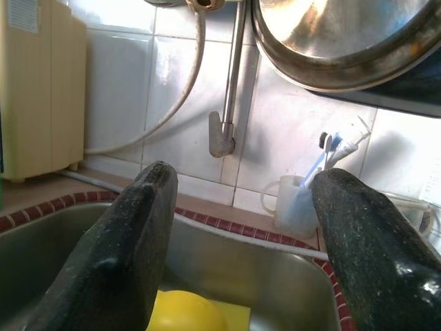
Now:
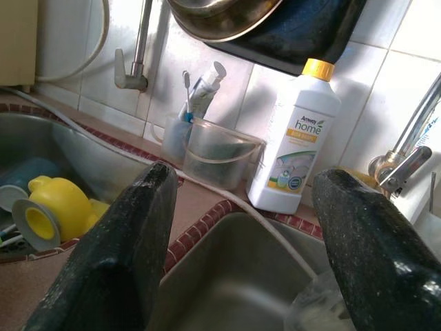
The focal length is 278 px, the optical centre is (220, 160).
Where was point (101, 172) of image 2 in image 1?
[203, 263]
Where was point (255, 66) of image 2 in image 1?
[379, 111]
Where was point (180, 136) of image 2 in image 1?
[307, 205]
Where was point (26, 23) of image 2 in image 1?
[76, 92]
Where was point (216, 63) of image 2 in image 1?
[356, 117]
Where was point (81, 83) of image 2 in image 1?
[143, 150]
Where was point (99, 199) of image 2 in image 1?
[201, 295]
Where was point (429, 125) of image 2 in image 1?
out of view
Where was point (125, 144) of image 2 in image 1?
[228, 223]
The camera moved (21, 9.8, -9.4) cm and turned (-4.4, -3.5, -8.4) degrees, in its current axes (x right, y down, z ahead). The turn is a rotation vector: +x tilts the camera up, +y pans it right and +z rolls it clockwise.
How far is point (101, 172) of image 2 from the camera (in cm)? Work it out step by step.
Match in image 1: (203, 263)
Lens distortion: small
Without the rotation = (203, 263) rotated by (4.4, 3.5, 8.4) degrees = (207, 237)
Parallax in x = 207 - 101 = 106 px
Pixels from centre = 207 - 220 = -13 px
Depth = (focal length · move right - pixels from centre · move ahead) / parallax = (278 · 21 - (-13) · (-9.4)) / 106 = (5838 - 122.2) / 106 = 5715.8 / 106 = 53.9 cm
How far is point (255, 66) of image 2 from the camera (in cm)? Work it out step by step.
Match in image 1: (379, 111)
Lens distortion: small
Without the rotation = (379, 111) rotated by (4.4, 3.5, 8.4) degrees = (412, 113)
Parallax in x = 412 - 255 = 157 px
Pixels from centre = 412 - 220 = 192 px
Depth = (focal length · move right - pixels from centre · move ahead) / parallax = (278 · 21 - 192 · (-9.4)) / 157 = (5838 - (-1804.8)) / 157 = 7642.8 / 157 = 48.7 cm
